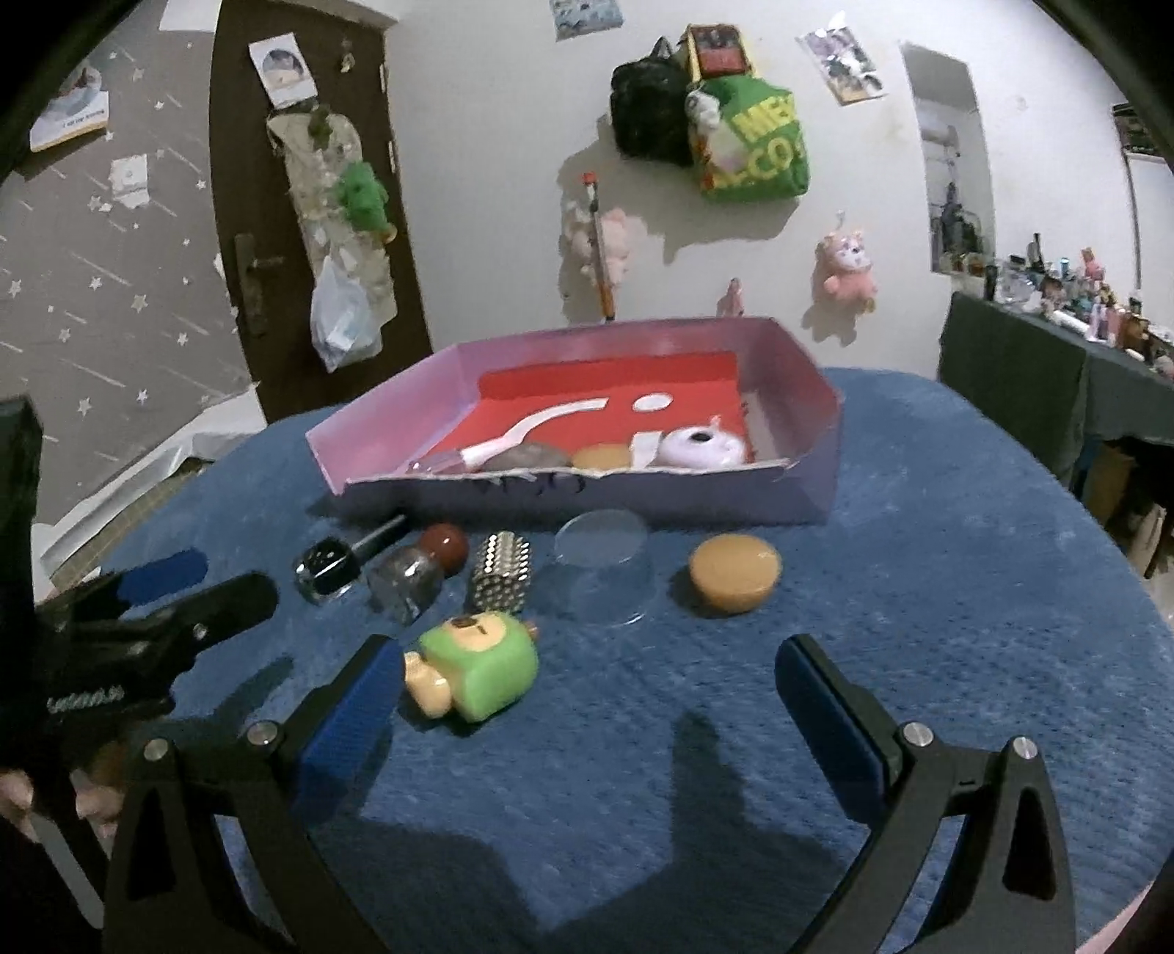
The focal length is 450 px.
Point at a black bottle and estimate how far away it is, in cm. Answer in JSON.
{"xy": [327, 566], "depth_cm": 21.3}
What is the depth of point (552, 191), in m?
1.139
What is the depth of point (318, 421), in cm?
54.6
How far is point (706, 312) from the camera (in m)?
1.269
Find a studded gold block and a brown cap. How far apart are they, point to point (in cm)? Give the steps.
Studded gold block: at (501, 573), depth ≈ 18.3 cm
Brown cap: at (447, 550), depth ≈ 21.2 cm
Gap in the image plane ≈ 3.4 cm
Depth gap = 21.2 − 18.3 = 2.9 cm
Total distance = √(gap in the image plane² + depth gap²) = √(3.4² + 2.9²) = 4.5 cm
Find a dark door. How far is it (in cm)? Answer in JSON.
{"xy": [294, 221], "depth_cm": 78.9}
